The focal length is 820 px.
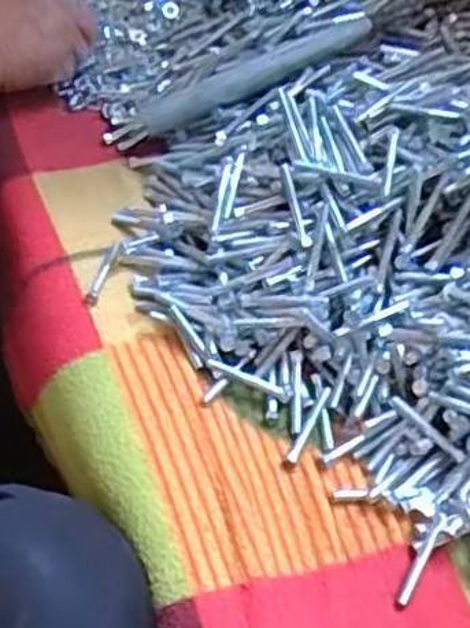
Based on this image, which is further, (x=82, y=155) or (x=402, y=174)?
(x=82, y=155)

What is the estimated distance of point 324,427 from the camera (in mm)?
525

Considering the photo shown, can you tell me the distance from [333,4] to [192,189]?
20.6cm

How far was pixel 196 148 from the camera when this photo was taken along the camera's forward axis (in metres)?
0.639

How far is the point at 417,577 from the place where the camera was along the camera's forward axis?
469 millimetres

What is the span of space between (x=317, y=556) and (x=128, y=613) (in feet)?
0.391

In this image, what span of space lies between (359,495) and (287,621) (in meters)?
0.094

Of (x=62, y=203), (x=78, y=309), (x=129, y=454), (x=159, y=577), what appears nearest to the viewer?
(x=159, y=577)

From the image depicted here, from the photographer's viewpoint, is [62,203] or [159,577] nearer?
[159,577]

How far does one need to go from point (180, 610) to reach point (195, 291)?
21.9 cm

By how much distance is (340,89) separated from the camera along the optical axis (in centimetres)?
61.2

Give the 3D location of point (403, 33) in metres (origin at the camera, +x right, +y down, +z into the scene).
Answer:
(0.128, -0.216, 0.665)

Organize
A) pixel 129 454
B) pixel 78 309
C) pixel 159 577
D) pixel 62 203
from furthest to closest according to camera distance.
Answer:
pixel 62 203 > pixel 78 309 > pixel 129 454 > pixel 159 577

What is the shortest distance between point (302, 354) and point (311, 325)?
24 mm

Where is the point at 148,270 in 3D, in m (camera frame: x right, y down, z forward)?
(-0.063, -0.031, 0.585)

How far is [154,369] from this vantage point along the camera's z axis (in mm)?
538

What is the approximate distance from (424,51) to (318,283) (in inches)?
8.43

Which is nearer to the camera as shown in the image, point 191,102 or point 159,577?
point 159,577

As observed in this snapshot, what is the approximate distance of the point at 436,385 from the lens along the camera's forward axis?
51.4 cm

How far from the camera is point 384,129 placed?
1.891 feet

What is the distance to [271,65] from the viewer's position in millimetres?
643

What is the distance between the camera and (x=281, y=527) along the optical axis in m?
0.478

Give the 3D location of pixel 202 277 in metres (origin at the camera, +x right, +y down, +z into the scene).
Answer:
(-0.024, -0.025, 0.574)
